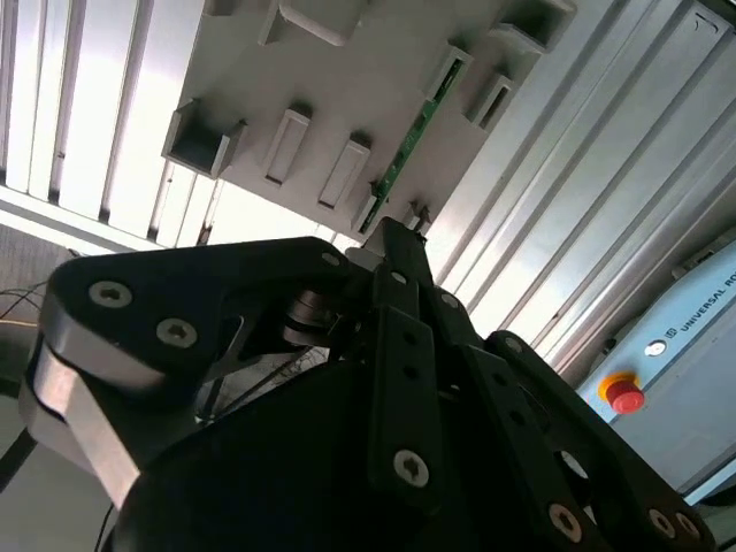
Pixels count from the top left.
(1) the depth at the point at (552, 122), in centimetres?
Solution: about 32.8 cm
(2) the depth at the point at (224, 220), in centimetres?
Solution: about 37.0 cm
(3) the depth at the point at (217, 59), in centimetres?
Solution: about 30.3 cm
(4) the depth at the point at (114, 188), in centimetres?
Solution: about 35.8 cm
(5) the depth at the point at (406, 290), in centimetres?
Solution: about 12.5 cm
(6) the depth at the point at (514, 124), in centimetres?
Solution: about 32.9 cm
